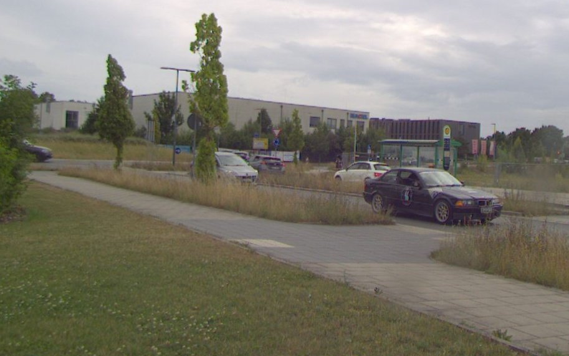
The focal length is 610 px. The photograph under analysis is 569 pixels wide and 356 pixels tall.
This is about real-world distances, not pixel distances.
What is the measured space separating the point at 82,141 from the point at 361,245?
5055 cm

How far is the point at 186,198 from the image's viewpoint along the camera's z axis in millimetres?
17970

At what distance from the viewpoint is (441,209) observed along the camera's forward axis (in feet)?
50.4

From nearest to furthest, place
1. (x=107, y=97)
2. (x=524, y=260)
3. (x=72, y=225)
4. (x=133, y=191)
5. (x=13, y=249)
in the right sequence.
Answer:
1. (x=13, y=249)
2. (x=524, y=260)
3. (x=72, y=225)
4. (x=133, y=191)
5. (x=107, y=97)

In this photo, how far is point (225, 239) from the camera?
8.96 meters

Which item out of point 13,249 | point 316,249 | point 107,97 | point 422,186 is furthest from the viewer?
point 107,97

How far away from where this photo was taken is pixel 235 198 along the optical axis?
54.1ft

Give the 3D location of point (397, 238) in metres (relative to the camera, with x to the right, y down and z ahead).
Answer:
(2.11, 1.07, 11.24)

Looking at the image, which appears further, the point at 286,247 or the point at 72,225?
the point at 72,225

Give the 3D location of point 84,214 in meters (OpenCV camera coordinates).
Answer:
(-3.60, 0.62, 11.50)

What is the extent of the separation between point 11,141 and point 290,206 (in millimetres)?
5969

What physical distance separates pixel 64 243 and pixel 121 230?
150 centimetres

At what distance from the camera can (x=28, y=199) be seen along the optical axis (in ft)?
47.2

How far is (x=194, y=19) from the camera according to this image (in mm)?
21173

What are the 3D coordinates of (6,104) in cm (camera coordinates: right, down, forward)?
(-575, -148, 1324)

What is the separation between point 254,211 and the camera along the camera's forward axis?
14773mm

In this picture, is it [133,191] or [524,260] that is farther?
[133,191]

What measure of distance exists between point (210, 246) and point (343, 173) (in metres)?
18.6

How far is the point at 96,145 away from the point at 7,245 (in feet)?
162

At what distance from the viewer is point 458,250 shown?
9.20m

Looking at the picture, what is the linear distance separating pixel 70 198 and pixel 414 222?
26.5 ft

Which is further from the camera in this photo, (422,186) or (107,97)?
(107,97)

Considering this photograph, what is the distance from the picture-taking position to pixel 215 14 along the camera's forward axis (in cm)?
2121
